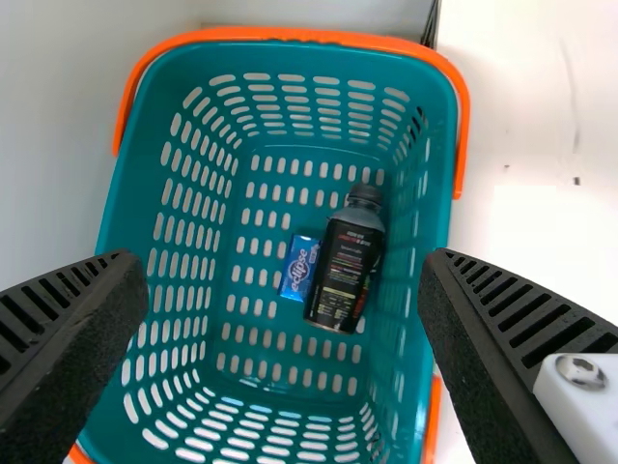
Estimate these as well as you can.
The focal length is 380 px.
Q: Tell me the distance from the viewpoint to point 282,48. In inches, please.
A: 13
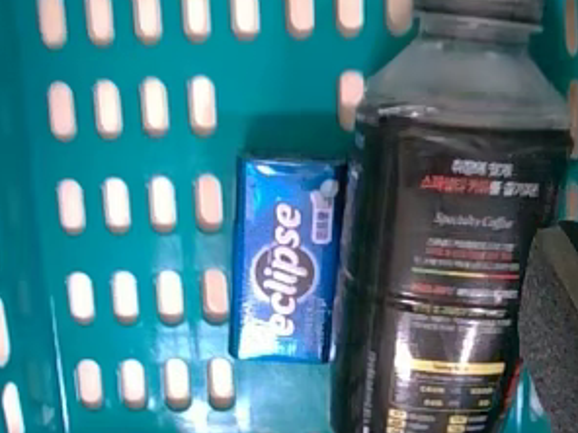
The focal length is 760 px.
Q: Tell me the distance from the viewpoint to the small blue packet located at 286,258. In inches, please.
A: 11
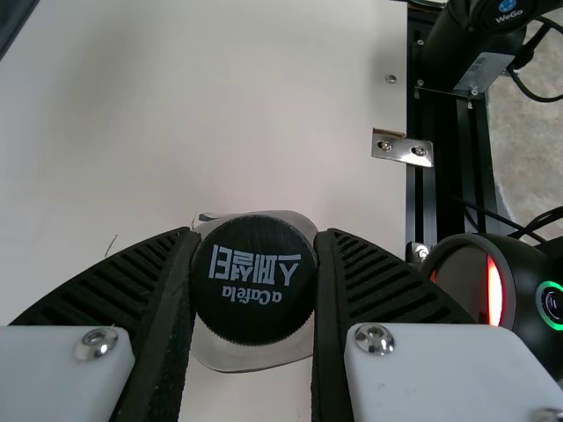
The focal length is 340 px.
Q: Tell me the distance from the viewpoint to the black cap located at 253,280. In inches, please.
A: 4
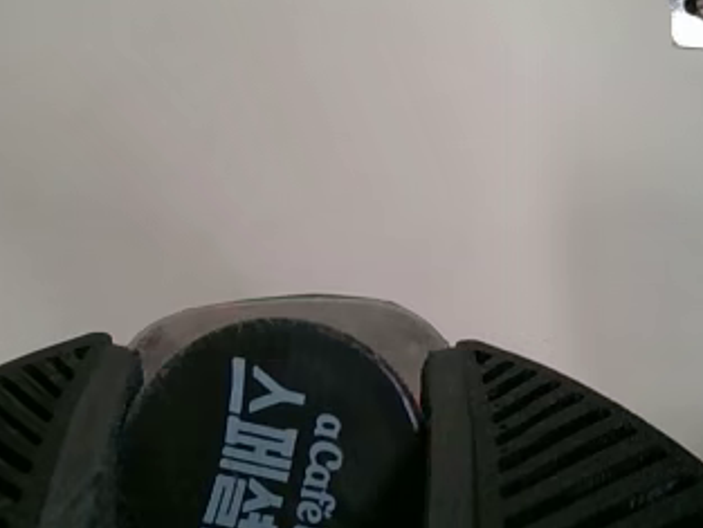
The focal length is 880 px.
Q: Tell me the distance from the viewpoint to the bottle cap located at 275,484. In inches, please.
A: 4
